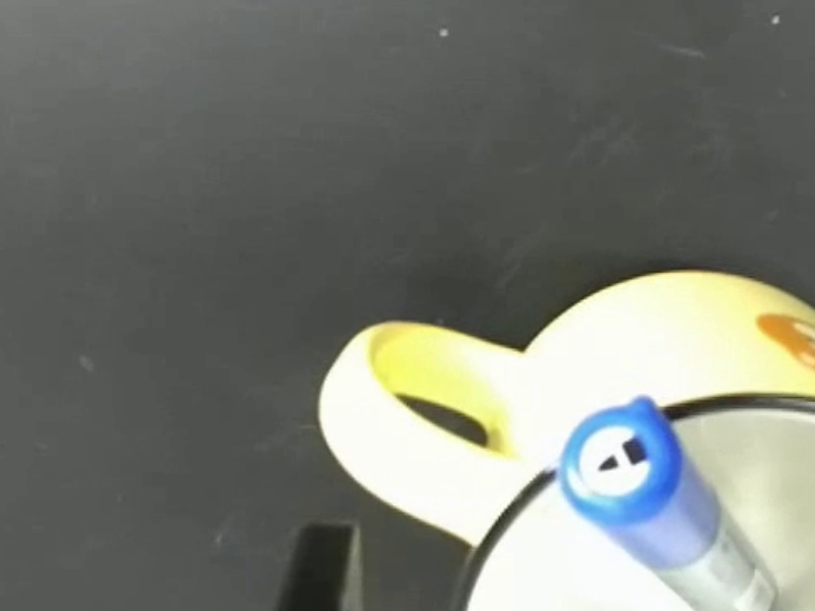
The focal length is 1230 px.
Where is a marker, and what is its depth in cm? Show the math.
Location: (655, 506)
Edge pixels: (625, 552), (716, 494)
Size in pixels = sqrt((716 - 625)^2 + (552 - 494)^2) = 108 px
Actual size: about 1.6 cm
Depth = focal length * actual size / size in pixels = 1230 * 1.6 / 108 = 18.2 cm
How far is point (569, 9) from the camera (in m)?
0.244
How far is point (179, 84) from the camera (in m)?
0.254
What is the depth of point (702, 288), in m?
0.251
